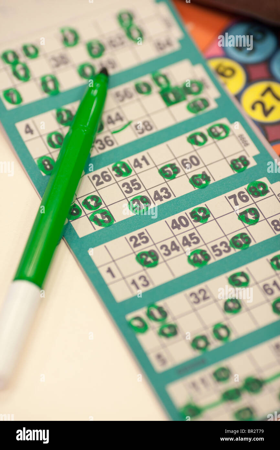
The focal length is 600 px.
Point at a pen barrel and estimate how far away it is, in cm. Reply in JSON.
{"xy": [63, 187], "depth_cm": 24.0}
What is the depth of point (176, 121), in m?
0.264
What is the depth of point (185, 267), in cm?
24.2
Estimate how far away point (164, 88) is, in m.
0.270
